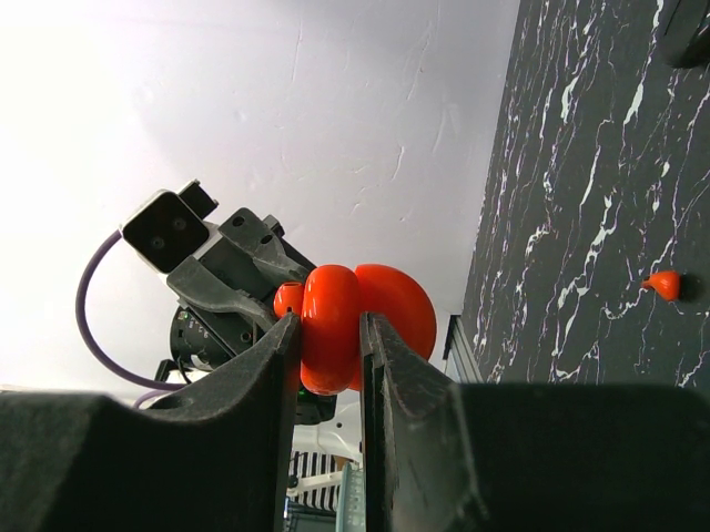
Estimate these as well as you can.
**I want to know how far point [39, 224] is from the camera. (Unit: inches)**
31.3

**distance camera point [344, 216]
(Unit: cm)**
76.1

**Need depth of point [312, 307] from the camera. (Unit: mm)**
145

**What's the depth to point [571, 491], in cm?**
2.9

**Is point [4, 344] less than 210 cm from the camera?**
yes

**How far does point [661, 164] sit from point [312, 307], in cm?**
24.9

